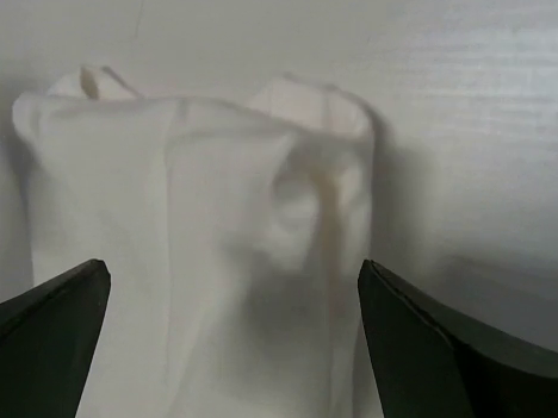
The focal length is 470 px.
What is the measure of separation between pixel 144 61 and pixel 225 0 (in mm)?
68

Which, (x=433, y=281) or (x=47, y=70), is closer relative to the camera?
(x=433, y=281)

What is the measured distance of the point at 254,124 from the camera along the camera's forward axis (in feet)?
0.651

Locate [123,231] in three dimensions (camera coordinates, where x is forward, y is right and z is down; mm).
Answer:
(269, -91, 13)

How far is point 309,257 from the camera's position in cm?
17.3

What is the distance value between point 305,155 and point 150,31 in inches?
5.57

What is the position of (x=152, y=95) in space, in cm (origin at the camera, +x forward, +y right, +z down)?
(26.4, -7.3, -6.5)

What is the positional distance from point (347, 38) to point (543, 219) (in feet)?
0.320

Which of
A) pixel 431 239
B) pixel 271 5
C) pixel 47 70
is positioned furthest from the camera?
pixel 47 70

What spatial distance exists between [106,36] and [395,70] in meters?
0.191

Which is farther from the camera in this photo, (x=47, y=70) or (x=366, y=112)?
(x=47, y=70)

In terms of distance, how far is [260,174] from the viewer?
0.179 m

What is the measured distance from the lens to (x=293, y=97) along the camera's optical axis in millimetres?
206

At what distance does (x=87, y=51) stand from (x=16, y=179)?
156mm

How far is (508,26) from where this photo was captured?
0.153 metres

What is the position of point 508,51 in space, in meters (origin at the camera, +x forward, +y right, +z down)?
(0.154, 0.073, -0.050)

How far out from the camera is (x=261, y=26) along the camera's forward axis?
0.211 meters

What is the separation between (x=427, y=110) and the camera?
17.2cm

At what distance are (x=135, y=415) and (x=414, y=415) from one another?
0.265 metres

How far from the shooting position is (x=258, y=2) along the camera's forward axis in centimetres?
21.1

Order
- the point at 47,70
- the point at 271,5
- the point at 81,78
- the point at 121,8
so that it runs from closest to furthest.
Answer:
the point at 271,5 → the point at 121,8 → the point at 81,78 → the point at 47,70

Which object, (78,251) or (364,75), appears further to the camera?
(78,251)

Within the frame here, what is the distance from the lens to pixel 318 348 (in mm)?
176
